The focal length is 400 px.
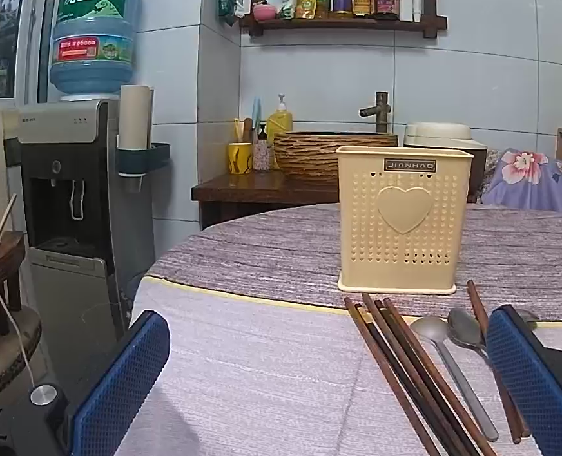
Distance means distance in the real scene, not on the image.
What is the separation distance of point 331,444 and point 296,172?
956mm

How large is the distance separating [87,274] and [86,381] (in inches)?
40.76

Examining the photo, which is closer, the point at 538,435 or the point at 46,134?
the point at 538,435

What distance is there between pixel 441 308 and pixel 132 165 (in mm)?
833

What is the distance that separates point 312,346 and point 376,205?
15.9 cm

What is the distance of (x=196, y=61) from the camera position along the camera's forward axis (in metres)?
1.071

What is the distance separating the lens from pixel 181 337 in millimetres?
339

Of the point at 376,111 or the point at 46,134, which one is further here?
the point at 376,111

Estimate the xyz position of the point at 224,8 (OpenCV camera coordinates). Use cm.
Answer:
(-19.8, -69.6, 111.9)

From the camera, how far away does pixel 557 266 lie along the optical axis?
1.444 ft

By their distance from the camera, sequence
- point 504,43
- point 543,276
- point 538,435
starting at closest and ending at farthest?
point 538,435 < point 543,276 < point 504,43

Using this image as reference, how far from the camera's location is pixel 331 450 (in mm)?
207

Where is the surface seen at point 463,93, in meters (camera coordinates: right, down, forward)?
(0.674, -0.502, 1.304)

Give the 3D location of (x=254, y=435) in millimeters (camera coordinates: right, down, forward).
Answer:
(-19, 129, 223)

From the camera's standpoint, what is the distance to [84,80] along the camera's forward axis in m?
0.934

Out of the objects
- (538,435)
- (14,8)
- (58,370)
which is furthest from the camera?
(58,370)

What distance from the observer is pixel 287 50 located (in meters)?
1.390

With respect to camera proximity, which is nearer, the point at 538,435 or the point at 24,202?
the point at 538,435

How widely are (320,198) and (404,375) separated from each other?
78.7 cm

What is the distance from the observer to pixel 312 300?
16.21 inches

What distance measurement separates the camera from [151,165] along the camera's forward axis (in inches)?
39.45

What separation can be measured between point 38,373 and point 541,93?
2.065 metres

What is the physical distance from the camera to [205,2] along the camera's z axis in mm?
1047
